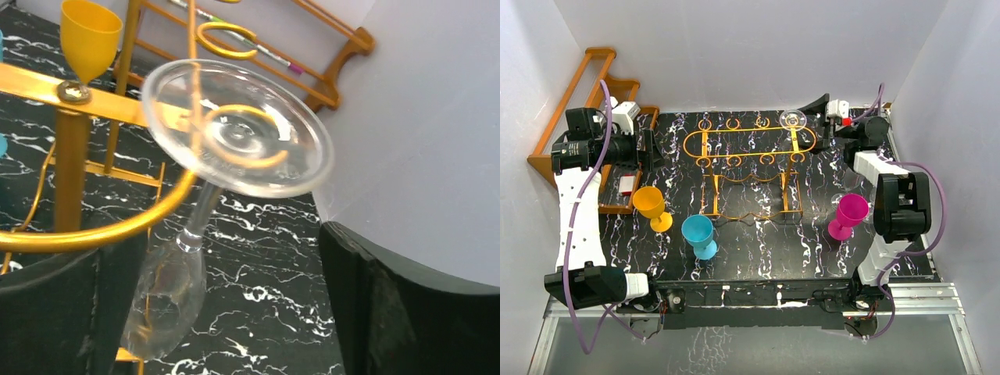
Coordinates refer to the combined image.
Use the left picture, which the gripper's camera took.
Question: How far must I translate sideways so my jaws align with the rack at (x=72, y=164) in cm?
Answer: For the rack at (x=72, y=164): 6.0 centimeters to the left.

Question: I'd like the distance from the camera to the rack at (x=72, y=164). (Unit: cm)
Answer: Estimated at 11.6 centimeters.

